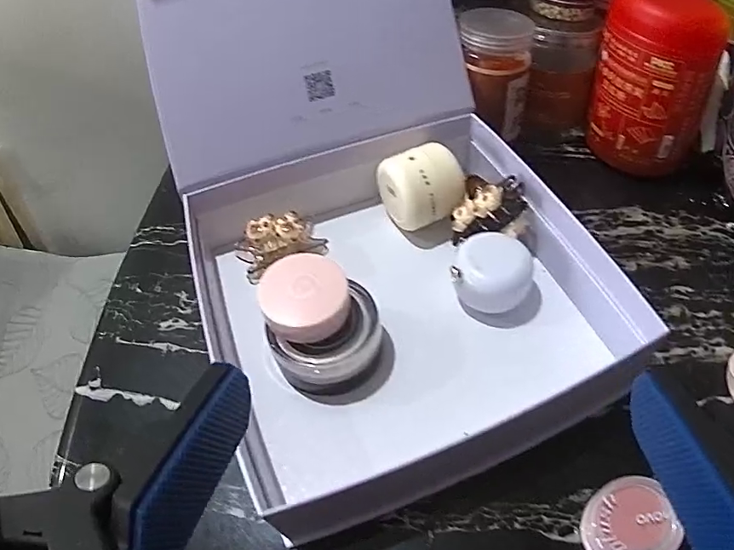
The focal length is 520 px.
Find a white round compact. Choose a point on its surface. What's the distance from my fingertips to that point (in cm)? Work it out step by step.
Where the fingertips would meet: at (442, 355), depth ≈ 13.1 cm
White round compact: at (495, 266), depth ≈ 31.1 cm
Forward = object depth − fingertip depth = 31.1 − 13.1 = 18.0 cm
Right of the fingertips ≈ 3.1 cm
Down from the fingertips ≈ -0.6 cm
Straight-line distance = √(forward² + right² + down²) = √(18.0² + 3.1² + (-0.6)²) = 18.3 cm
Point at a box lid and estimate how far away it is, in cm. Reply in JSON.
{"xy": [296, 20], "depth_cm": 33.1}
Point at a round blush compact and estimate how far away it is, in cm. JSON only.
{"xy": [627, 524], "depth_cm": 22.4}
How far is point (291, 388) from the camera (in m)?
0.28
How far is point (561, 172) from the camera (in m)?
0.44
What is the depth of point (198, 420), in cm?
8.9
